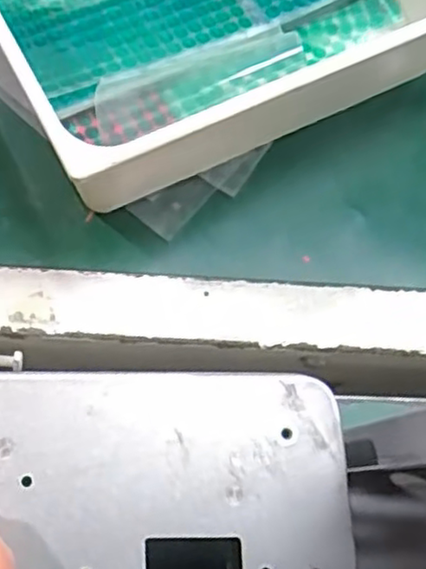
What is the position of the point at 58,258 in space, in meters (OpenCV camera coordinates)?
(-0.109, -0.018, 0.464)

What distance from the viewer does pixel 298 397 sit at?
1.097 feet

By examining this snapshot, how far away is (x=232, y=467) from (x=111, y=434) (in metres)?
0.058

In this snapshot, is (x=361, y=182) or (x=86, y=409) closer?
(x=86, y=409)

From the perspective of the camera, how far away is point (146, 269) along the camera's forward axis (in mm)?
475

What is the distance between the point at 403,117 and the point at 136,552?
0.413 meters

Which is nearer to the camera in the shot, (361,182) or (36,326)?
(36,326)

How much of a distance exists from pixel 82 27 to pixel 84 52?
0.029 m

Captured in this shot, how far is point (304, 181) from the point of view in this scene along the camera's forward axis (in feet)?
1.726

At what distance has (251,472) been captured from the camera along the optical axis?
321 mm

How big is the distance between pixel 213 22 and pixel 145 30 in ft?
0.189

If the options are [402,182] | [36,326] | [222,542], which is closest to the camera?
[222,542]

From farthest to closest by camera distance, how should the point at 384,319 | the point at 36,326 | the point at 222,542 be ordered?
1. the point at 384,319
2. the point at 36,326
3. the point at 222,542

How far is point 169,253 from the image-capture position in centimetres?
48.4

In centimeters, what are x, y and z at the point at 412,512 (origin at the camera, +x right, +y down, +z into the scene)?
(12.6, 14.7, 46.2)

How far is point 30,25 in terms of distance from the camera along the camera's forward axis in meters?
0.510

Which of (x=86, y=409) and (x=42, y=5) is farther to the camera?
(x=42, y=5)

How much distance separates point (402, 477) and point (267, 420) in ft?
0.602

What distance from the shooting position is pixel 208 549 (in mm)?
307

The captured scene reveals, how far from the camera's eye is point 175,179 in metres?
0.493

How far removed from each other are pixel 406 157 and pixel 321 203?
85mm

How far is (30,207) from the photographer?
18.96 inches

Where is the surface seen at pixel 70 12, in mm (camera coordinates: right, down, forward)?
(-113, -216, 521)
